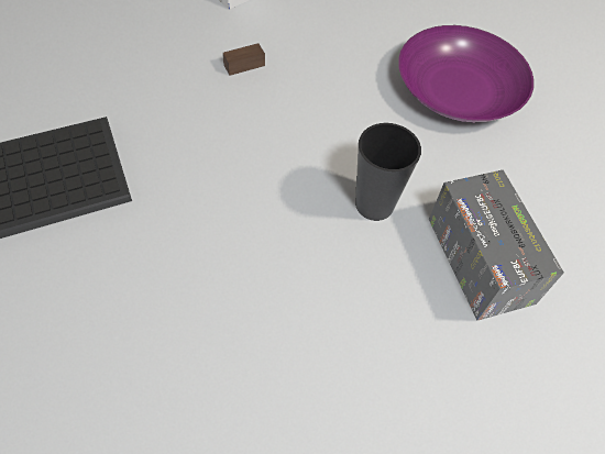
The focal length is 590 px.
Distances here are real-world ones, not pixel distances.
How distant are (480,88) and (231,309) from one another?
467 mm

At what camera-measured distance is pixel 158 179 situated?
71.0 cm

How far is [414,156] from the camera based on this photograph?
62.8 cm

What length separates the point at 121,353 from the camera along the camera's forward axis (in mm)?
597

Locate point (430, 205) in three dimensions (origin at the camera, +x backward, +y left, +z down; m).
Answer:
(-0.709, -0.155, -0.027)

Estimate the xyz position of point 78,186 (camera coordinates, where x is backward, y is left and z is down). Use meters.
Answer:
(-0.679, 0.254, -0.047)

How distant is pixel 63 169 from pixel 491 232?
1.587 feet

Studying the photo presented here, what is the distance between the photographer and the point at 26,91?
77.5 centimetres

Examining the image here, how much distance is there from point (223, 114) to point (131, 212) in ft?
0.60

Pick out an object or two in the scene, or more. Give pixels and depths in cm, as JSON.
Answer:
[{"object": "cup", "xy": [380, 181], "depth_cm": 61.7}, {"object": "block", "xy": [243, 58], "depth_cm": 79.4}, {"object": "bowl", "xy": [465, 73], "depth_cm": 82.9}]

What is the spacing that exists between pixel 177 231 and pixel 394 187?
24.8cm

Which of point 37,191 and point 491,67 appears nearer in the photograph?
point 37,191

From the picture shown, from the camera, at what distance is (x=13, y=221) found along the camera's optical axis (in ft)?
2.15

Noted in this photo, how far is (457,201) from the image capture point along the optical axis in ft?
2.03

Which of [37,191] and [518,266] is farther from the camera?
[37,191]

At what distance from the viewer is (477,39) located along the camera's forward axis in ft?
2.73

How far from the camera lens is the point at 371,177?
61.8 cm
